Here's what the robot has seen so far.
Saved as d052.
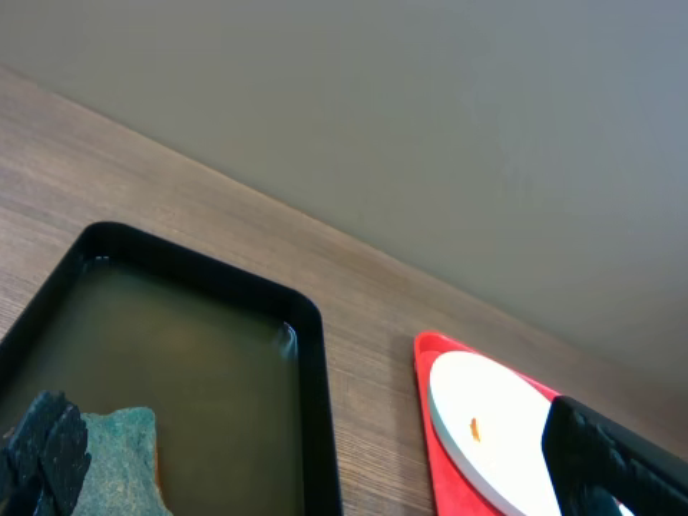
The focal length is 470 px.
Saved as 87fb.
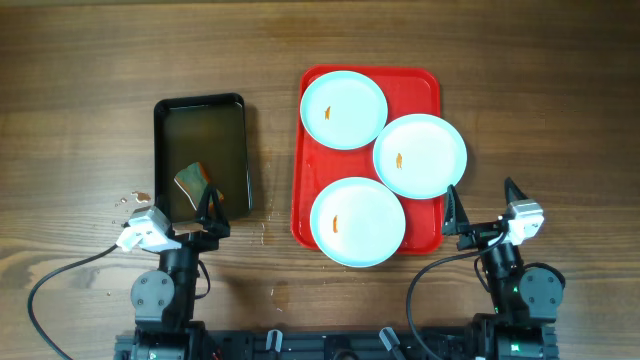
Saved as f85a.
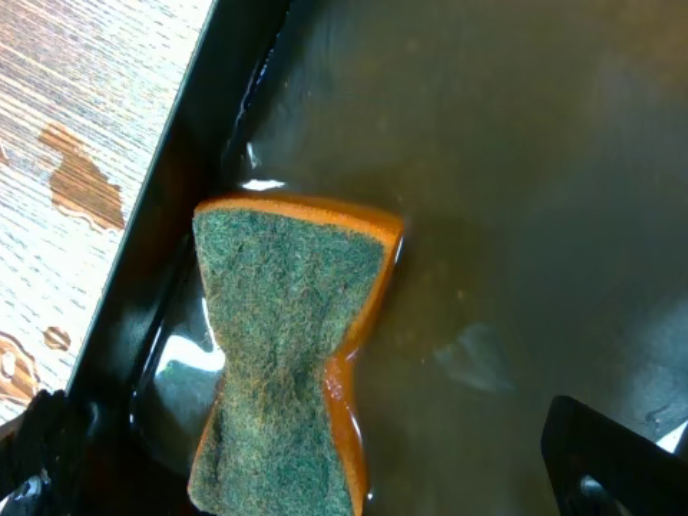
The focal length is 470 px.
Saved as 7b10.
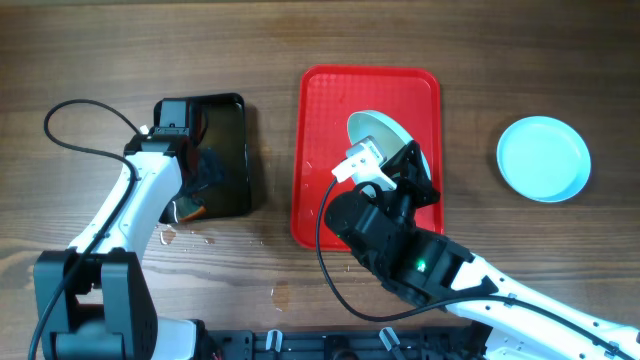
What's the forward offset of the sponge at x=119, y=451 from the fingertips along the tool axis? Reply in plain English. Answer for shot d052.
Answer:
Moving straight along its axis, the tool tip reaches the level of the sponge at x=119, y=451 after 83 millimetres.
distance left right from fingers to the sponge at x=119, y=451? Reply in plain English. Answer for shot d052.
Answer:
The TCP must translate sideways to align with the sponge at x=119, y=451, by 89 millimetres left.
